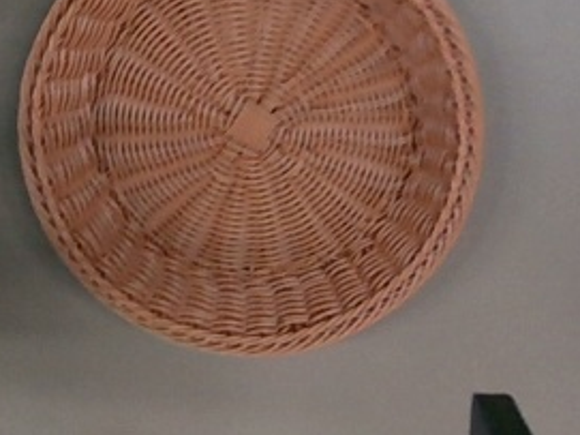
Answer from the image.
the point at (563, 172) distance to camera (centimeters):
58
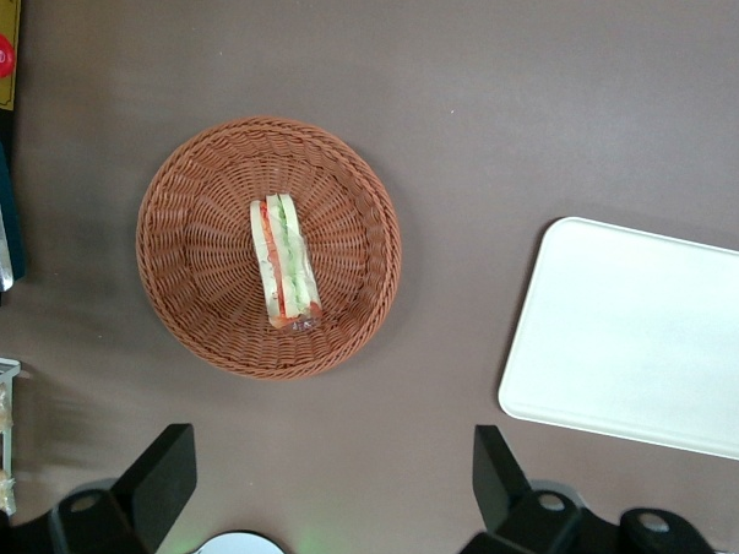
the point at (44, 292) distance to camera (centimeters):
60
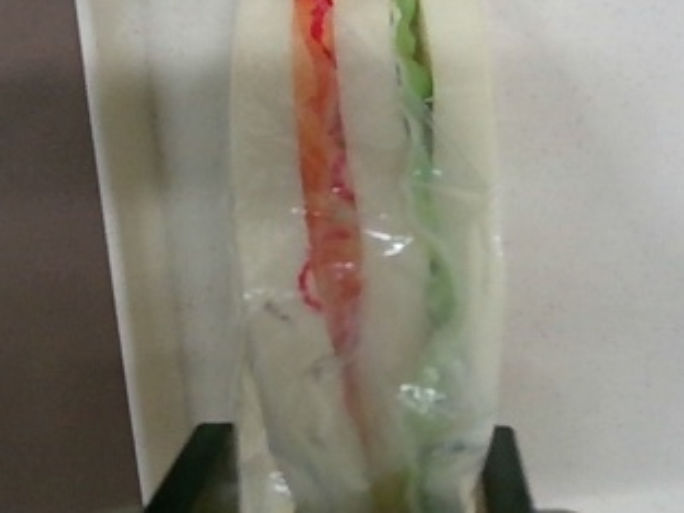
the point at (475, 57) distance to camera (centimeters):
15
